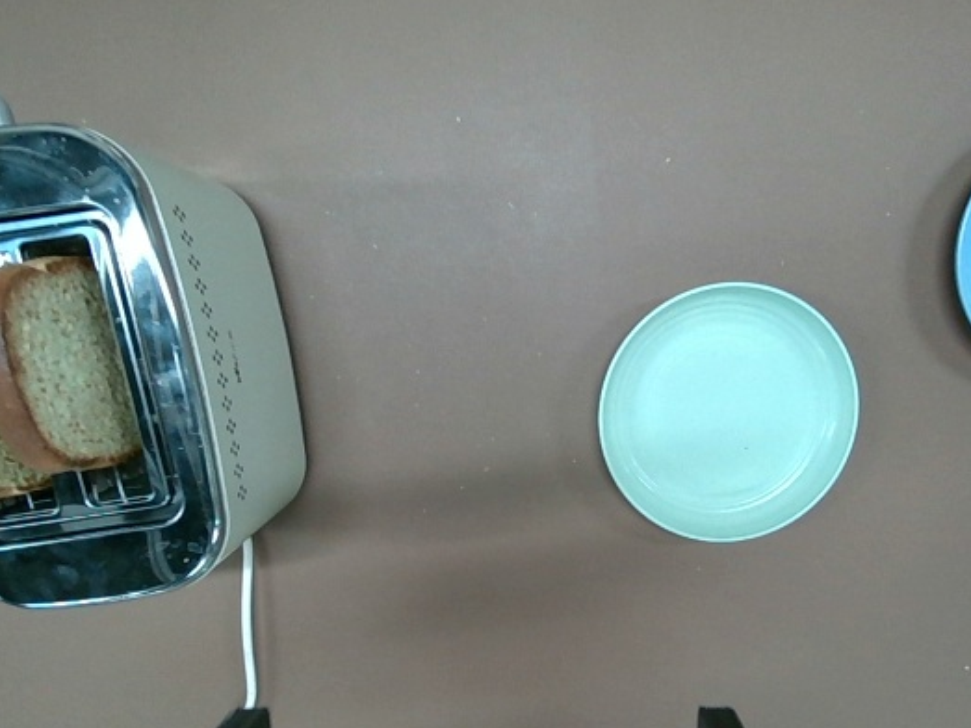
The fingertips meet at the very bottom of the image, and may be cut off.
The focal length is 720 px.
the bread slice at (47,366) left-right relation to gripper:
Left.
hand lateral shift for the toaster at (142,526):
201 mm to the left.
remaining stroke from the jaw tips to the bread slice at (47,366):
184 mm.
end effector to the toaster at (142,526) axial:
222 mm.
